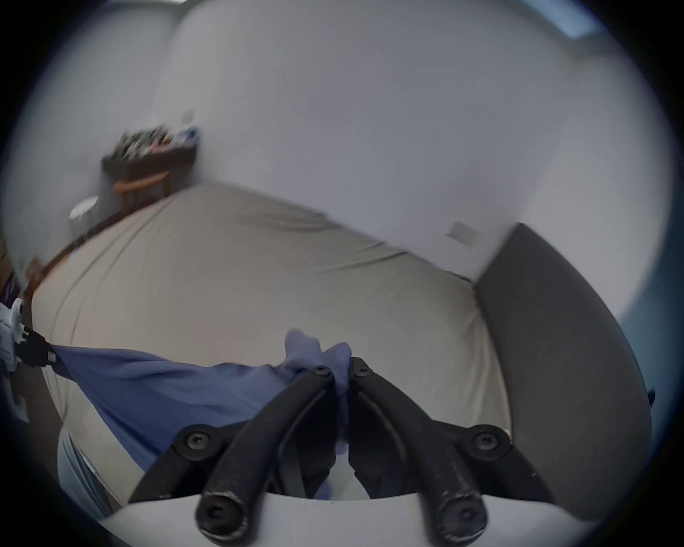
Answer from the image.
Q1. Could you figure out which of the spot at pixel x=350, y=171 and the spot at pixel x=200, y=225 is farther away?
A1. spot at pixel x=350, y=171

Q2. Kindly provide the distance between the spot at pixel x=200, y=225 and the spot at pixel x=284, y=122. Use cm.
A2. 74.6

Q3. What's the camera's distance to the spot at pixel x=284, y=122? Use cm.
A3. 93.0

